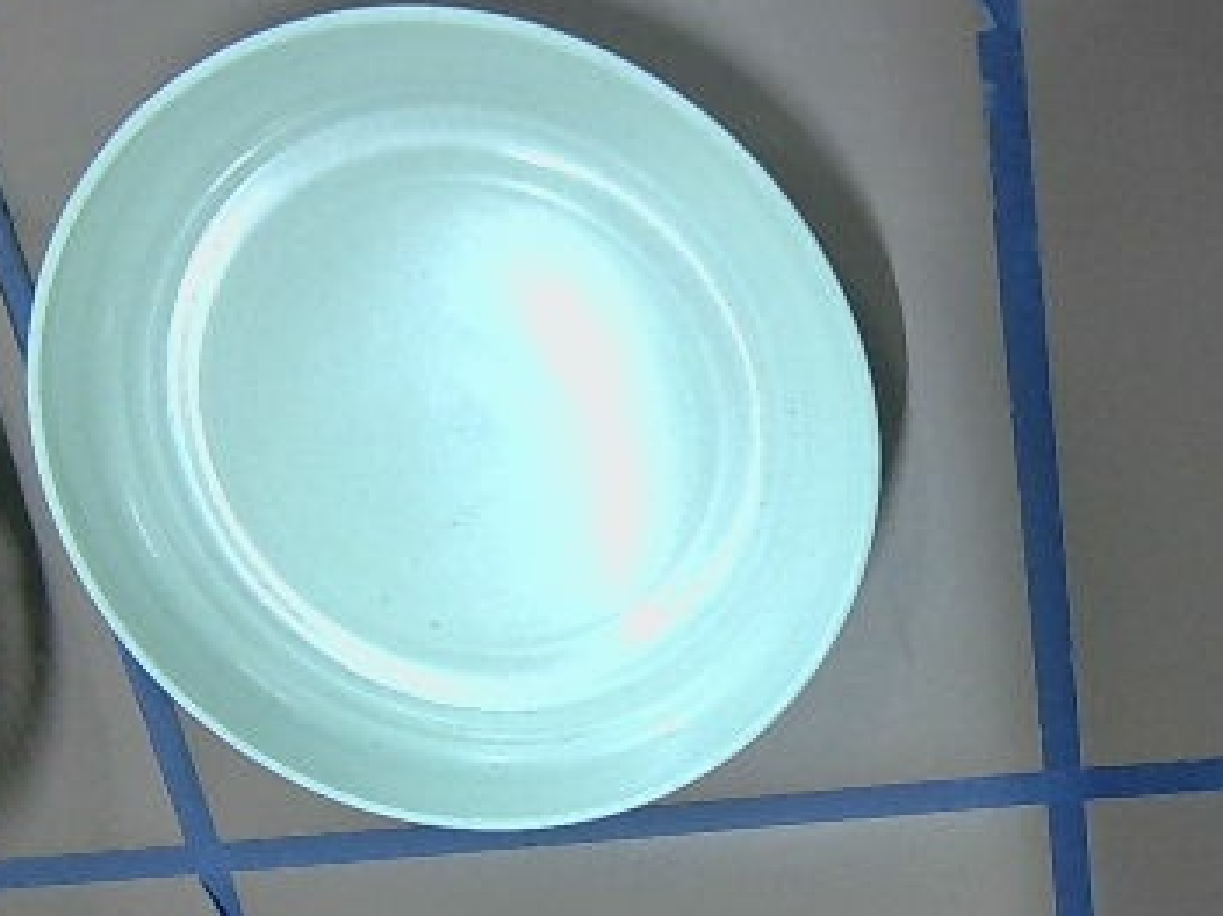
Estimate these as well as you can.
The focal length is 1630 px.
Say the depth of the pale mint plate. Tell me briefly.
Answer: 39.2 centimetres, roughly.
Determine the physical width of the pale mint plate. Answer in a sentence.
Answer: That'd be about 19.6 centimetres.
